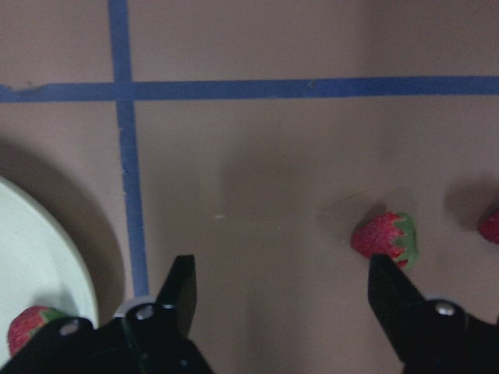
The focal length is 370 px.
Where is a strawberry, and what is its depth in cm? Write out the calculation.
Position in the image: (388, 234)
Endpoints: (360, 228), (416, 244)
Size in pixels = sqrt((416 - 360)^2 + (244 - 228)^2) = 58 px
True size: about 3.0 cm
Depth = focal length * true size / size in pixels = 370 * 3.0 / 58 = 19.1 cm
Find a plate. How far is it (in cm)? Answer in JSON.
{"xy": [44, 272], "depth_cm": 21.5}
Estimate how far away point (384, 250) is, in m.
0.19
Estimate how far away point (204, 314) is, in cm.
23.4
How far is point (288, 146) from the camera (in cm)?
20.1
